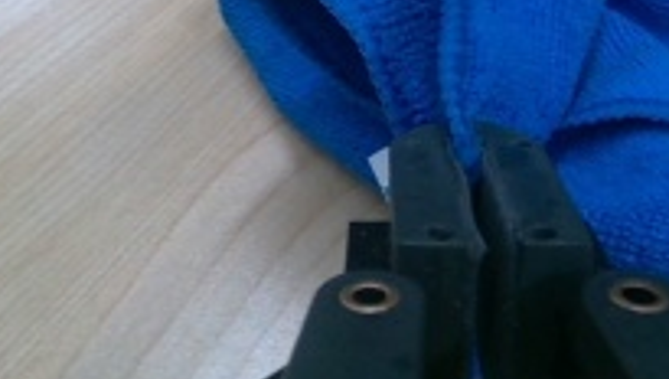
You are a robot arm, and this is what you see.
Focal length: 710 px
Operator: Compute the depth of pixel (360, 83) in camera coordinates.
Robot: I'd say 17.1 centimeters.
Operator: whats closer to the camera pixel (513, 34) or pixel (608, 276)
Robot: It's pixel (608, 276).
Operator: I want to know how far pixel (236, 249) is from the camera.
Robot: It's about 16.2 centimeters away.
